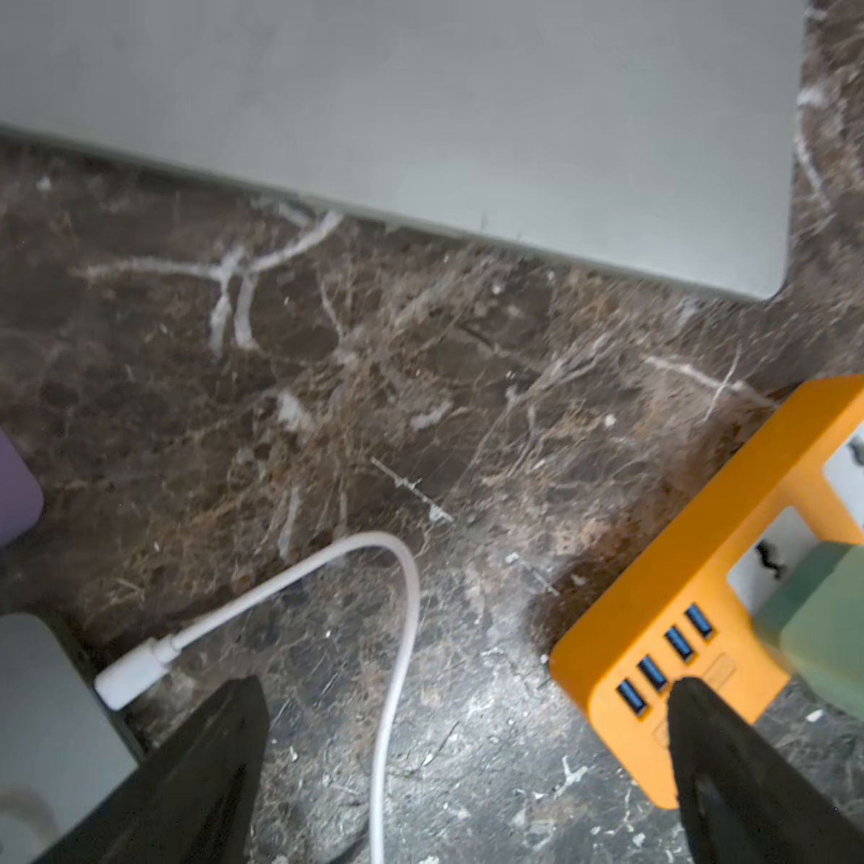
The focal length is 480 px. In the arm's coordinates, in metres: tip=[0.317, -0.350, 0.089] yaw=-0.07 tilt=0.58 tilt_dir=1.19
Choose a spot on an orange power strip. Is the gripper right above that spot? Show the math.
Orange power strip: at (844, 472)
Spot straight below the gripper: (419, 604)
Gap right in the picture: about 0.142 m
Gap up in the picture: about 0.041 m
Picture right, in the arm's axes = (cos(yaw), sin(yaw)) = (cos(-0.07), sin(-0.07)) = (0.998, -0.070)
Picture up, in the arm's axes = (-sin(yaw), cos(yaw)) = (0.070, 0.998)
Move = gap right * picture right + gap up * picture up = 0.142 * (0.998, -0.070) + 0.041 * (0.070, 0.998) = (0.145, 0.031) m
Target = tip + move = (0.317, -0.350) + (0.145, 0.031) = (0.462, -0.319) m
Distance to move = sqrt(0.145^2 + 0.031^2) = 0.148 m
Lined up (within 0.02 m)? 0.148 >= 0.02, so no
